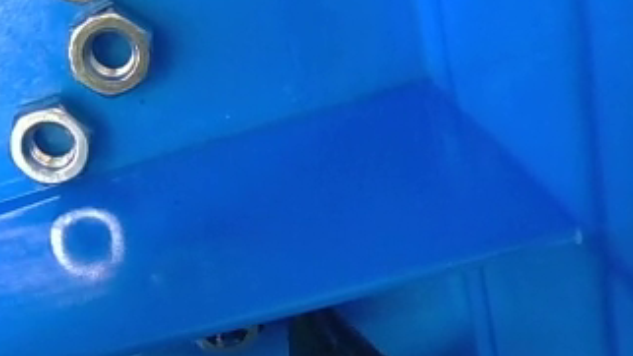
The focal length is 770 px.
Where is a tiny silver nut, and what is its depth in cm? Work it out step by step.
Pixel: (97, 75)
Endpoints: (110, 8), (110, 95)
Apparent size = 95 - 8 = 87 px
Actual size: about 1.4 cm
Distance from the camera = focal length * actual size / apparent size = 770 * 1.4 / 87 = 12.4 cm
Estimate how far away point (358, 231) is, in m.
0.11
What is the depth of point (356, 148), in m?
0.12
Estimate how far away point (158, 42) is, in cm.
13.0
